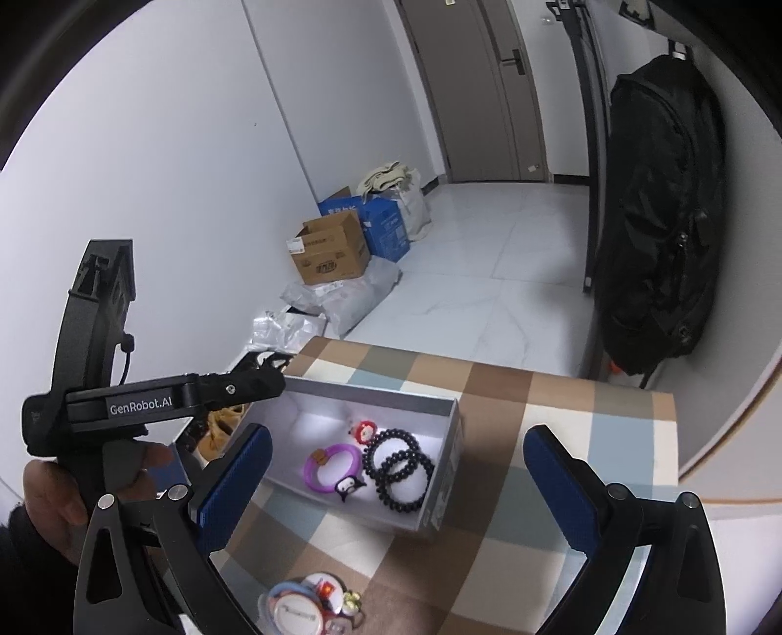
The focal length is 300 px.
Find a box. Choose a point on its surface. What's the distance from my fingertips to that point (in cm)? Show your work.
Where the fingertips would meet: at (402, 422), depth: about 12.9 cm
Box: at (330, 250), depth: about 107.2 cm
Ahead = object depth - fingertip depth = 107.2 - 12.9 = 94.3 cm
Right of the fingertips: about -26.0 cm
Down from the fingertips: about -36.8 cm
Distance = sqrt(ahead^2 + right^2 + down^2) = sqrt(94.3^2 + (-26.0)^2 + (-36.8)^2) = 104.5 cm
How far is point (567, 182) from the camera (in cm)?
181.3
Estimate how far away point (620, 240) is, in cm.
29.0
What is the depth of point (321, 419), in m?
0.298
